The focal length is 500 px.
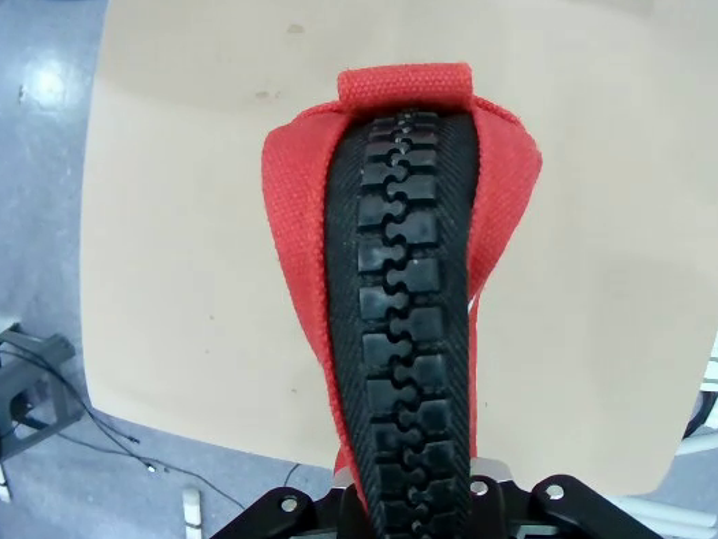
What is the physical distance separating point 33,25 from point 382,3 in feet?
5.20

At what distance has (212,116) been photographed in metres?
0.38

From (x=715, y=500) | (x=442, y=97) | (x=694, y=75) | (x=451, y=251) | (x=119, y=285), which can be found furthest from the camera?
(x=715, y=500)

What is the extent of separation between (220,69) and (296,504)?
357 mm

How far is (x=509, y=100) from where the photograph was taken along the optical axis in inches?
13.87

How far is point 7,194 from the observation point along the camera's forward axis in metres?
1.41

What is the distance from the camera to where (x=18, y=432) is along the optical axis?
56.55 inches

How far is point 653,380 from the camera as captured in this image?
38.3cm

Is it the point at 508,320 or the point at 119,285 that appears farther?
the point at 119,285

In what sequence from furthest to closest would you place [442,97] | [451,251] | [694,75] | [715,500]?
[715,500], [694,75], [442,97], [451,251]

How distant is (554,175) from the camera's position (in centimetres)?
36.0

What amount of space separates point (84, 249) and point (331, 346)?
422 millimetres

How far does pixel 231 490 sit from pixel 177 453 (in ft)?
0.71

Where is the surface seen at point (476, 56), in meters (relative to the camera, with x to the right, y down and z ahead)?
(0.088, -0.164, 0.348)

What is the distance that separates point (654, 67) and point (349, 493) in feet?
1.29

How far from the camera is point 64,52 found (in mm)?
1282

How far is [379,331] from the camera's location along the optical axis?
7.9 centimetres

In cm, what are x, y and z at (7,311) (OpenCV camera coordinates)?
(-130.0, 14.7, 149.6)

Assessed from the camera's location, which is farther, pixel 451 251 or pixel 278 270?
pixel 278 270

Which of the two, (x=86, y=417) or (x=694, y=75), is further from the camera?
(x=86, y=417)

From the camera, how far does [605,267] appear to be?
37.0 cm

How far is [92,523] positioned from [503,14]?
7.053ft

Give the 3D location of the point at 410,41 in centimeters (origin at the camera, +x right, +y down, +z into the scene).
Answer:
(3.8, -17.5, 35.2)
